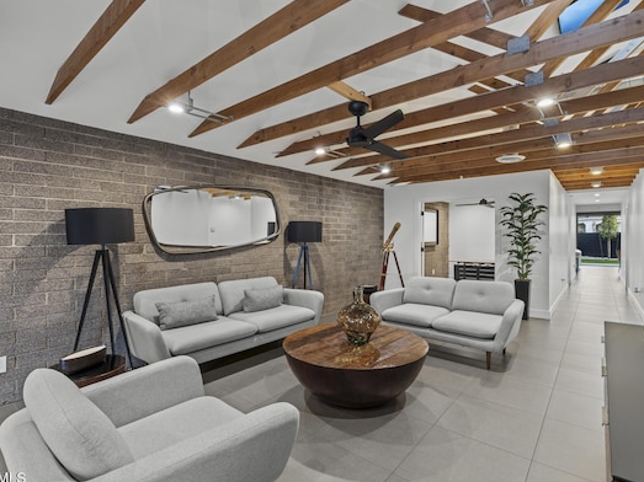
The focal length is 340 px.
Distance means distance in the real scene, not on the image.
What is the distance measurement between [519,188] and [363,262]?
311 centimetres

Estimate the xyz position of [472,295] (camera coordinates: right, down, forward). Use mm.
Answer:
(1858, 672, 4153)

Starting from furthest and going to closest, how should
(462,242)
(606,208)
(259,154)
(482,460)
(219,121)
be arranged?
(606,208), (462,242), (259,154), (219,121), (482,460)

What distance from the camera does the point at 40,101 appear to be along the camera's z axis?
294 cm

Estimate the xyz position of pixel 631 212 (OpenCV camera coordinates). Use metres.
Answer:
(6.79, -0.64, 7.27)

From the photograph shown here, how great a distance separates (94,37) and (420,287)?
415 centimetres

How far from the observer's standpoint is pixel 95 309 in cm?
348

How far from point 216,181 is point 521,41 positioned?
11.8 ft

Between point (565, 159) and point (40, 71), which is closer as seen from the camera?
point (40, 71)

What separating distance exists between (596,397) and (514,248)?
3394mm

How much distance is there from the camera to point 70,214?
2928mm

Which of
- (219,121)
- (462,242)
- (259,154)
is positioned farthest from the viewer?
(462,242)

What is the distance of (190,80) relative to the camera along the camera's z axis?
266 centimetres

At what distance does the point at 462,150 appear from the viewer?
4.50m

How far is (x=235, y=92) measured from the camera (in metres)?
3.19

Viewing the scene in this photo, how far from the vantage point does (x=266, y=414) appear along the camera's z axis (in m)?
1.45

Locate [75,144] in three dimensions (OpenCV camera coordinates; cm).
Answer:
(-236, -93, 335)

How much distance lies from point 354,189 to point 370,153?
1.77 m

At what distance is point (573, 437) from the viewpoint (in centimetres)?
226

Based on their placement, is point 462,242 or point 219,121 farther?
point 462,242

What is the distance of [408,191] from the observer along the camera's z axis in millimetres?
7118

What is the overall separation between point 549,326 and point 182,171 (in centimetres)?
553

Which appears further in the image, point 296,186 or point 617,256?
point 617,256
